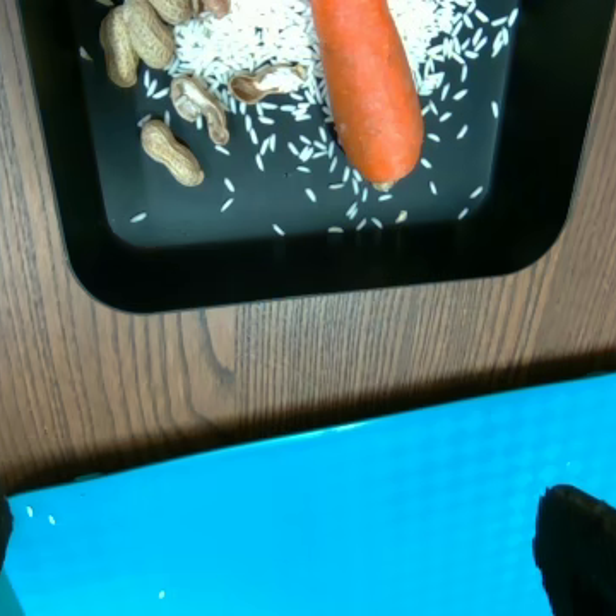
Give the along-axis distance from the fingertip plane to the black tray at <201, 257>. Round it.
approx. 14cm
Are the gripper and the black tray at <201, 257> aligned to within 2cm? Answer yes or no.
no
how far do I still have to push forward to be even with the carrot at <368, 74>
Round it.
approx. 13cm
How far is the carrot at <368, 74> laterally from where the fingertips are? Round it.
3cm to the right
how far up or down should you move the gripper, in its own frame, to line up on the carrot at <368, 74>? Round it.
6cm up
